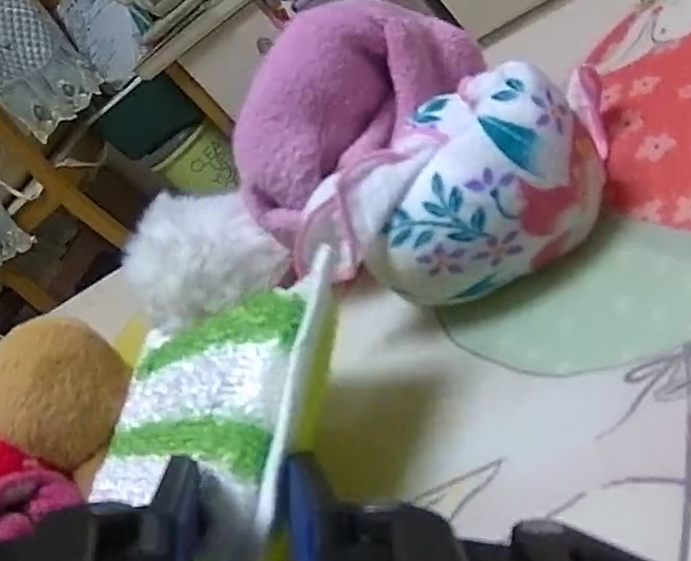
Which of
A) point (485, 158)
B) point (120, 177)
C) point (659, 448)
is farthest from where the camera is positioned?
point (120, 177)

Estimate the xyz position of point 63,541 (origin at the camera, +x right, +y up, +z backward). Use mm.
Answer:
(-32, -30, -78)

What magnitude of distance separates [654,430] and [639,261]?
4.8 centimetres

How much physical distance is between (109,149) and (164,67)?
0.364m

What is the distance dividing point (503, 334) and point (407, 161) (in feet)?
0.163

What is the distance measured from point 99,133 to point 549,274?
1573 mm

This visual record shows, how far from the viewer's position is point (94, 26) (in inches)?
61.44

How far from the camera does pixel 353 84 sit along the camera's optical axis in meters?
0.215

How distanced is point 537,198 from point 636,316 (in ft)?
0.119

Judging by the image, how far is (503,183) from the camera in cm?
17.4

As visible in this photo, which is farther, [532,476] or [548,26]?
[548,26]

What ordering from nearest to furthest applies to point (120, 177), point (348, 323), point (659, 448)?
1. point (659, 448)
2. point (348, 323)
3. point (120, 177)

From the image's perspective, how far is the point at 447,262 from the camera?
185 mm

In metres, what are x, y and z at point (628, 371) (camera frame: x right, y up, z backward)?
(0.061, -0.019, -0.152)

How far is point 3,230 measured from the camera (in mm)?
1567

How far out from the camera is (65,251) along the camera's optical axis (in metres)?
1.813

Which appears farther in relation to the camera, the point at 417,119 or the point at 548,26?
the point at 548,26

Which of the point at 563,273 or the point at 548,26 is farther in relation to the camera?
the point at 548,26

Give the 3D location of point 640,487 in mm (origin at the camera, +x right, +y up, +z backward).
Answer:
(57, -38, -131)

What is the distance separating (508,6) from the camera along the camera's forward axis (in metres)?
1.107

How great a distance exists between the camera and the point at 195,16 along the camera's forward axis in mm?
1275

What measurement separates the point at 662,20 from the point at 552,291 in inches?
4.59

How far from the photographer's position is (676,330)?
5.91 inches
